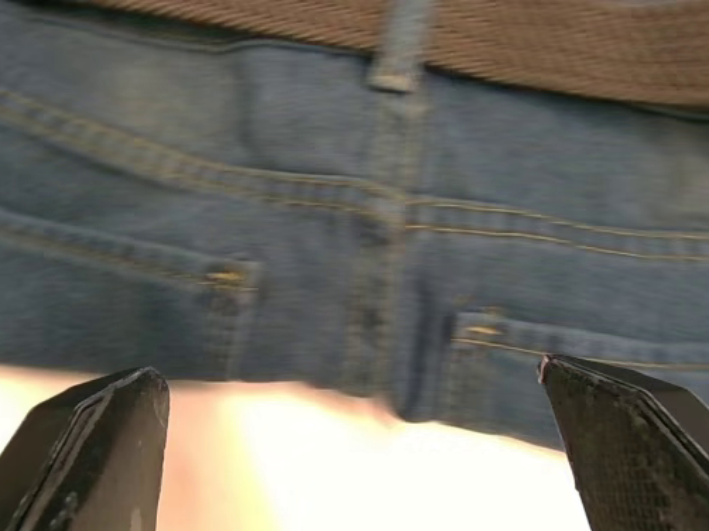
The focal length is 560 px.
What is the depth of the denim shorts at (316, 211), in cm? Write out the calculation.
Real span ≈ 10.3 cm
Opposite edges: (291, 381), (341, 51)
Span in the image = sqrt((341 - 291)^2 + (381 - 51)^2) = 334 px
Distance from the camera = focal length * real span / span in the image = 560 * 10.3 / 334 = 17.3 cm
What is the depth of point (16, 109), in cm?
16.7
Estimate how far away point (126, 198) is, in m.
0.17
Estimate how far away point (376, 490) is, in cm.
20.0
